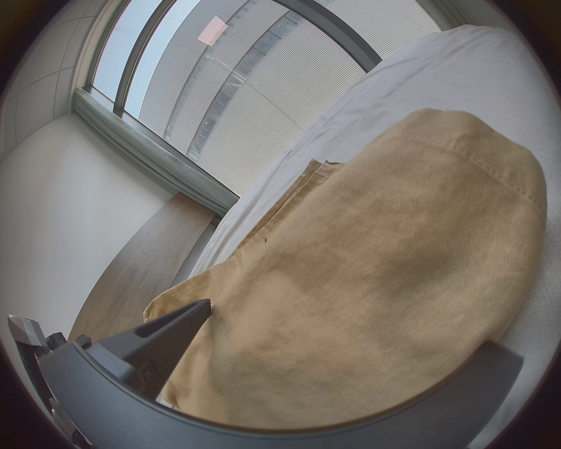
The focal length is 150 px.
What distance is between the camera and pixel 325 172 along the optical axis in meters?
0.18

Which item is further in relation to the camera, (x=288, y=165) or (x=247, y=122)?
(x=247, y=122)

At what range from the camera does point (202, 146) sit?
3.496ft

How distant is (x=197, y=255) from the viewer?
1041 mm

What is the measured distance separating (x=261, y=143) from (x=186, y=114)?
0.68 m

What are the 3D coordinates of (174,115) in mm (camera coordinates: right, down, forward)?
(-853, -885, 902)

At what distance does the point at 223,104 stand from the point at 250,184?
629 millimetres

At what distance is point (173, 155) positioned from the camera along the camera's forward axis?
3.424 feet

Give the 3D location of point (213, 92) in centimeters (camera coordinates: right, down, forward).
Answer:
(-47.3, -93.7, 80.2)

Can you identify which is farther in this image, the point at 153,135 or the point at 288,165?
the point at 153,135

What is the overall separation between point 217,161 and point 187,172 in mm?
256

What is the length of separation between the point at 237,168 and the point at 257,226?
40.69 inches

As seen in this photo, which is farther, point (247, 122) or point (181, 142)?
point (181, 142)

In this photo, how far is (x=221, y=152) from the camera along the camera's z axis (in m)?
1.08

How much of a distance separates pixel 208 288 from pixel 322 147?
1.082ft

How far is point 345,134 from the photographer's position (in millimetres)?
222

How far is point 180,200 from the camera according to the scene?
1.14 m

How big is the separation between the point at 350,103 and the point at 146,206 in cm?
143.3

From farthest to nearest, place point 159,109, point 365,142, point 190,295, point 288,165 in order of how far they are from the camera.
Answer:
point 159,109 > point 288,165 > point 190,295 > point 365,142

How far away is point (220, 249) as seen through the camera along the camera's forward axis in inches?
19.05

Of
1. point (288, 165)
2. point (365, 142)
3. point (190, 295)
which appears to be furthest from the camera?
point (288, 165)

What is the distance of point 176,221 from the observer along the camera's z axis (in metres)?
1.02

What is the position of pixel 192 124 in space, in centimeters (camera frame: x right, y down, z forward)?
(-69.0, -79.4, 96.0)
